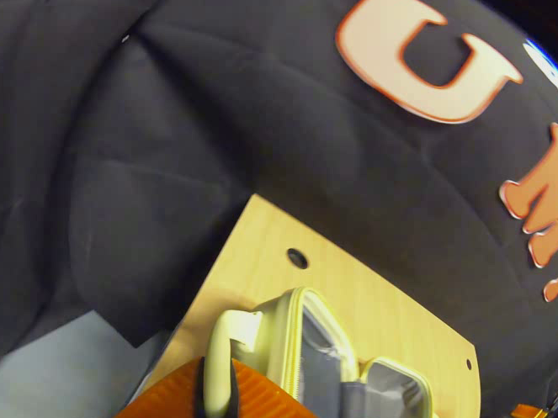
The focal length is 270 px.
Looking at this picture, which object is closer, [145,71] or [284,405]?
[284,405]

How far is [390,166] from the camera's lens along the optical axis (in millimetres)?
448

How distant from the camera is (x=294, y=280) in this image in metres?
0.463

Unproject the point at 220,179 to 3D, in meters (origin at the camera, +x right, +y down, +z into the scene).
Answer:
(-0.125, -0.075, 0.579)

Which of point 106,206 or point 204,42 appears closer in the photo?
point 204,42

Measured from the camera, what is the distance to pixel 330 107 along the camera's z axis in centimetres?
43.0

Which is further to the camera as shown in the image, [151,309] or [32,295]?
[151,309]

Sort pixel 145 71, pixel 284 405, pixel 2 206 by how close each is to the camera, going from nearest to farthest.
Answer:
pixel 284 405 → pixel 2 206 → pixel 145 71

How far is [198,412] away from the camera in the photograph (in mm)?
67

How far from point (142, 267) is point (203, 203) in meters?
0.295

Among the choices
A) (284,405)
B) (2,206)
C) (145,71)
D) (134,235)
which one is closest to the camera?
(284,405)

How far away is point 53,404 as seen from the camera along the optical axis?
1.368 feet

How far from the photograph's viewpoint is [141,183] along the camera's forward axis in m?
0.542

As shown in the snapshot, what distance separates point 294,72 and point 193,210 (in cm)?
41.5

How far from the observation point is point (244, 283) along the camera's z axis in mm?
399

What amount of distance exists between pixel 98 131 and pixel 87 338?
0.857 meters

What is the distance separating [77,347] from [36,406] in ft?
1.102

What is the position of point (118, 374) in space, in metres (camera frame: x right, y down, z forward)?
(-0.551, 0.674, 0.662)

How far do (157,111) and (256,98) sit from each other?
0.191m

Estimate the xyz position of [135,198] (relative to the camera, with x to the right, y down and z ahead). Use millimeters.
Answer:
(-327, -37, 556)

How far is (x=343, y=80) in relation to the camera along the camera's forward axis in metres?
0.390

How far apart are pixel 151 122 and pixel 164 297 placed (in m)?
0.611

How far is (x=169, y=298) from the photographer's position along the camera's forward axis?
76.6 cm
